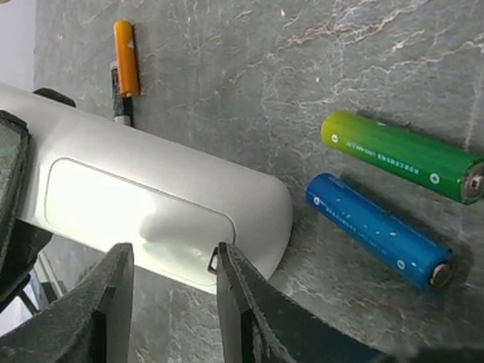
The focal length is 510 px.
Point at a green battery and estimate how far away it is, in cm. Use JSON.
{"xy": [458, 173], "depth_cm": 9.9}
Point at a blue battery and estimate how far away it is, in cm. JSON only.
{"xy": [418, 257], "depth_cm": 10.8}
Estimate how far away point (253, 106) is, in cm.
17.9
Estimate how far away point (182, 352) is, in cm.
23.9
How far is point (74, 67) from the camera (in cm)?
41.0
